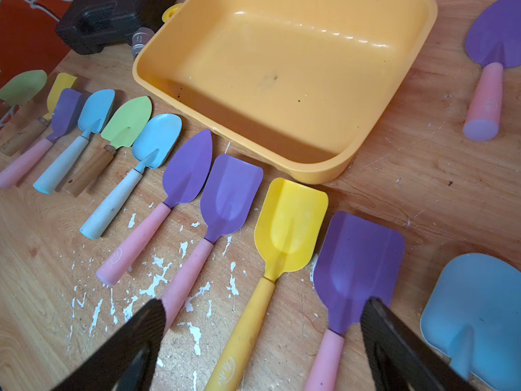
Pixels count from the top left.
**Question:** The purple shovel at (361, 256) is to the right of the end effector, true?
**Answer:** yep

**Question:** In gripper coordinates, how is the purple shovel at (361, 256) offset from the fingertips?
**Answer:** Move the gripper 94 mm to the right, 77 mm down and 110 mm forward.

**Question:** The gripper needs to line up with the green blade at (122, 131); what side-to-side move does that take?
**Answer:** Estimate: 249 mm to the left.

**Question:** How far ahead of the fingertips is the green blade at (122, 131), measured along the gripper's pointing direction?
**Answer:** It's 331 mm.

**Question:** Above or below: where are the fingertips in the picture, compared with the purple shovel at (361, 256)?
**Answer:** The fingertips appear below the purple shovel at (361, 256) in the picture.

